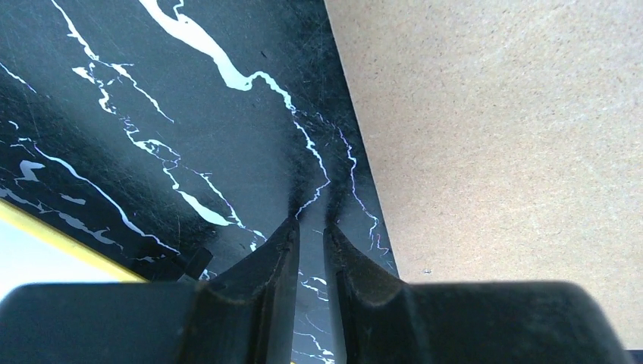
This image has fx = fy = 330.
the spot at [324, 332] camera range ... 23.0 cm
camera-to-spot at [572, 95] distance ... 9.5 cm
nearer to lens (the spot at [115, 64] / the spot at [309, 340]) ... the spot at [115, 64]
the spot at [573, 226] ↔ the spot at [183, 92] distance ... 15.9 cm
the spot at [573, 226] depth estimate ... 13.3 cm
